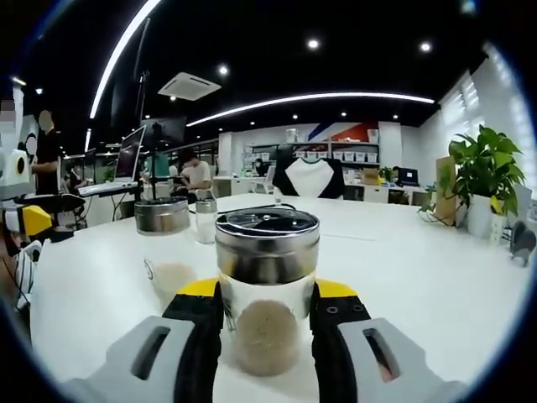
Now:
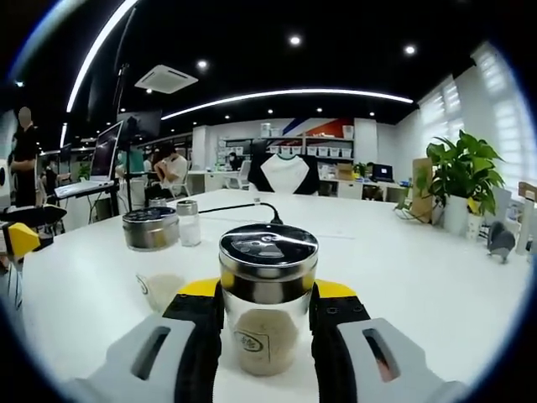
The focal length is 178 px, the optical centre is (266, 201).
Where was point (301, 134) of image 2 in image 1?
[327, 139]
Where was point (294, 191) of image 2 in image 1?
[319, 195]
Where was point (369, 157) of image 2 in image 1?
[394, 161]
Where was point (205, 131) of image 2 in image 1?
[231, 137]
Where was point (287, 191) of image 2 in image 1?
[312, 195]
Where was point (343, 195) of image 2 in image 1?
[369, 200]
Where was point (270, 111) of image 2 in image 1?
[295, 116]
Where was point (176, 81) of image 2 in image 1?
[199, 88]
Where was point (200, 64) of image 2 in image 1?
[220, 68]
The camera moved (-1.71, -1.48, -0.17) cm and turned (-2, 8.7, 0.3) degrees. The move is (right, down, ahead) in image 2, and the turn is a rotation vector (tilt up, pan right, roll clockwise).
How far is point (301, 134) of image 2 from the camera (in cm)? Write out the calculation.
In image 1: (327, 139)
Lens distortion: small
With the camera's turn undone = (327, 139) rotated by (2, -8.7, -0.3) degrees = (298, 134)
Disparity in x = 298 − 301 = -3 px, too small to triangulate
Estimated depth ≈ 490.8 cm
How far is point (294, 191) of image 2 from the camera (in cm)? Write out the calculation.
In image 1: (319, 195)
Lens distortion: small
With the camera's turn undone = (319, 195) rotated by (2, -8.7, -0.3) degrees = (291, 189)
Disparity in x = 291 − 294 = -3 px, too small to triangulate
Estimated depth ≈ 111.3 cm
